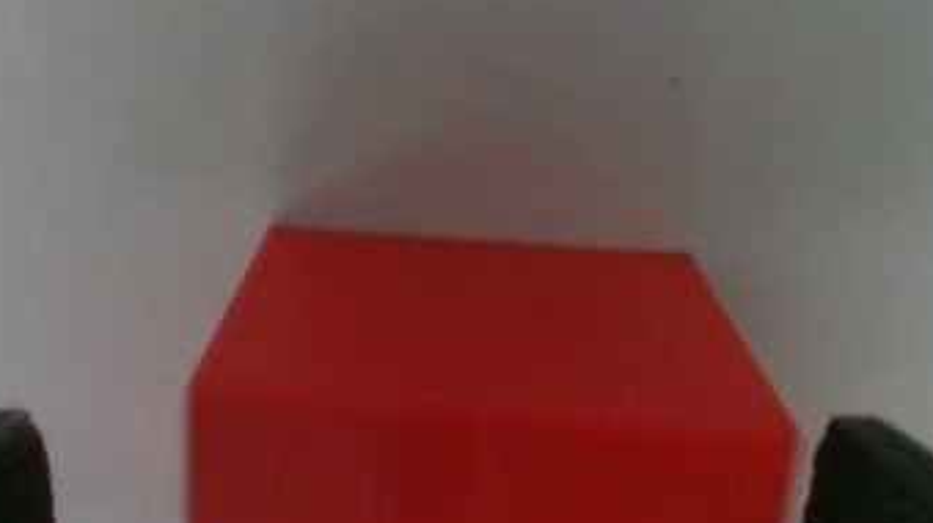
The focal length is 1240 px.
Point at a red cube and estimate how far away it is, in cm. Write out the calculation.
Position in the image: (480, 444)
Edge pixels: (188, 450), (794, 450)
Apparent span = 794 - 188 = 606 px
True span: about 5.7 cm
Distance from the camera = focal length * true span / apparent span = 1240 * 5.7 / 606 = 11.7 cm
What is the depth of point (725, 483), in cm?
11.5
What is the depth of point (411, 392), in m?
0.12
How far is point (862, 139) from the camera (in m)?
0.15
